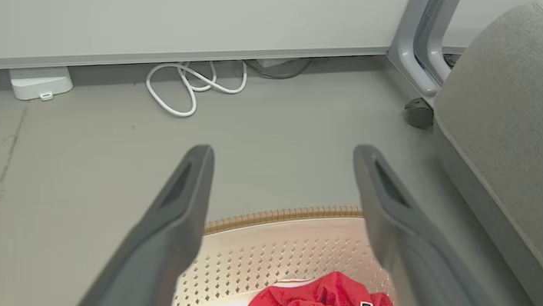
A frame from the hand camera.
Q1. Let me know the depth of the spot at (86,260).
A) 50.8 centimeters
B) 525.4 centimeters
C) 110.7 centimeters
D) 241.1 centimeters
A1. A

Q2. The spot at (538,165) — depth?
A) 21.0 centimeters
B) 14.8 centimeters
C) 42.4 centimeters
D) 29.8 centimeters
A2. C

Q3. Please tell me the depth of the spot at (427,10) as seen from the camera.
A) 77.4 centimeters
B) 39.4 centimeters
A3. A

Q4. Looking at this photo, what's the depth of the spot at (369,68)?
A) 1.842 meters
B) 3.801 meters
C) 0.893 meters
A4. C

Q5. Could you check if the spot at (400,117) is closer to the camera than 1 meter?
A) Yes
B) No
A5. A

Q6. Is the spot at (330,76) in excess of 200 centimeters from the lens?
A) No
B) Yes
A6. A

